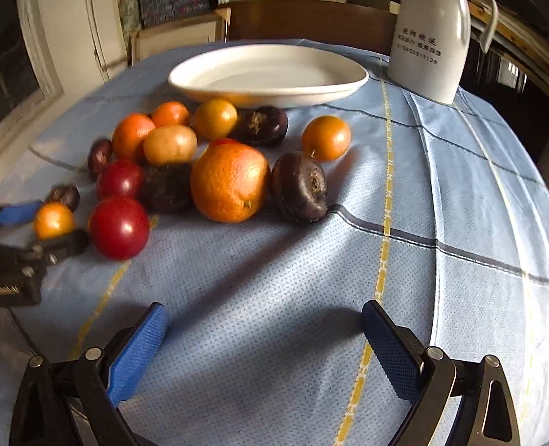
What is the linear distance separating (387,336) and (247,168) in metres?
0.103

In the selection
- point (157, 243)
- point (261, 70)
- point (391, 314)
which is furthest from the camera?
point (261, 70)

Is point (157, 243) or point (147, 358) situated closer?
point (147, 358)

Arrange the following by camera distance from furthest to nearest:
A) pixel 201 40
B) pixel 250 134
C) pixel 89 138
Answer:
pixel 201 40 > pixel 89 138 > pixel 250 134

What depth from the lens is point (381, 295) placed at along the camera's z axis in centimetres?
11.8

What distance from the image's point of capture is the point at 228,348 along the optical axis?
10.1cm

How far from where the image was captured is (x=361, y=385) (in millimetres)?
89

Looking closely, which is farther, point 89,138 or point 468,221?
point 89,138

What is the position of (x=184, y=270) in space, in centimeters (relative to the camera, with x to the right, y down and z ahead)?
(-5.2, 2.7, 12.9)

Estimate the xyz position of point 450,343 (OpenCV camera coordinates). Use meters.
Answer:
(0.103, 0.067, 0.096)

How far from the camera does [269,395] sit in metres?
0.088

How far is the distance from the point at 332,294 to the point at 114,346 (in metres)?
0.106

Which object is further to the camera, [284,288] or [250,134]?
[250,134]

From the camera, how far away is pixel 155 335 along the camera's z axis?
9.1 cm

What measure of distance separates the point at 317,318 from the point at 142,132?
0.190 m

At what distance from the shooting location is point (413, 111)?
25.7 centimetres

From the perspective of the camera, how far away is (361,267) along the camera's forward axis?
129 mm

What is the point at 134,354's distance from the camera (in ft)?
0.225

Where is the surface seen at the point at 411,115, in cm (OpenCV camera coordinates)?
(18.0, -14.3, 25.1)

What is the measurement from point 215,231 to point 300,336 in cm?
8.0

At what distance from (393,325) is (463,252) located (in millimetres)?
106

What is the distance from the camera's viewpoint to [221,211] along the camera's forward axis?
0.412ft

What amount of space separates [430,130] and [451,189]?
108 millimetres
